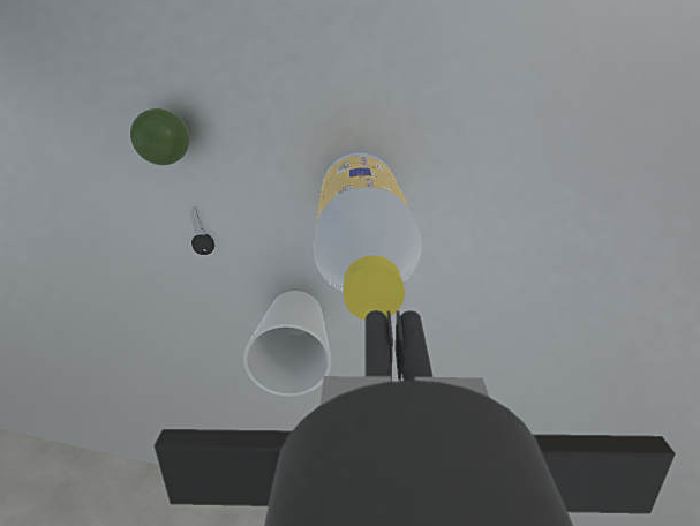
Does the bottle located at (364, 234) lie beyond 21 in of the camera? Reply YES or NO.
NO.

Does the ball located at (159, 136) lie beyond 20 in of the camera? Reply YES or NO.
NO.

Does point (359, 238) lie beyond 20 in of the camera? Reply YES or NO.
NO.

